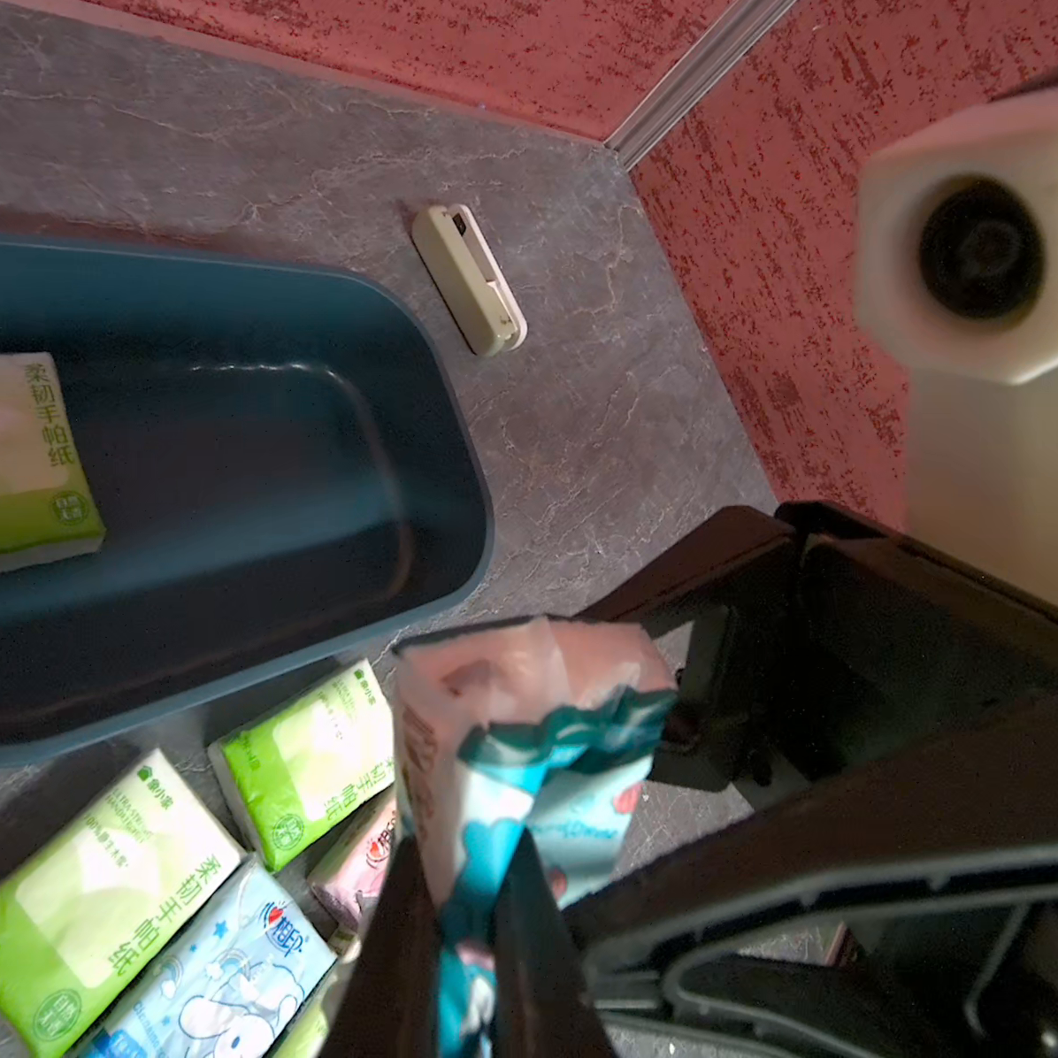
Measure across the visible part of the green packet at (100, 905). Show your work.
Real size ≈ 4.9 cm
Edge pixels: (47, 844), (147, 960)
Size in pixels = √((147 - 47)² + (960 - 844)²) = 153 px
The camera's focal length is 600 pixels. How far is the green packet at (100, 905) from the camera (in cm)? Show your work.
Distance from the camera = focal length · real size / size in pixels = 600 · 4.9 / 153 = 19.2 cm
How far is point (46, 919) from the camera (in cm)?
18.5
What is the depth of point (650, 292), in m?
0.630
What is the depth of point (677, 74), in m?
0.660
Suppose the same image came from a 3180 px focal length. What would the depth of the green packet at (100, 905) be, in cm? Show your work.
Distance from the camera = focal length · real size / size in pixels = 3180 · 4.9 / 153 = 101.8 cm
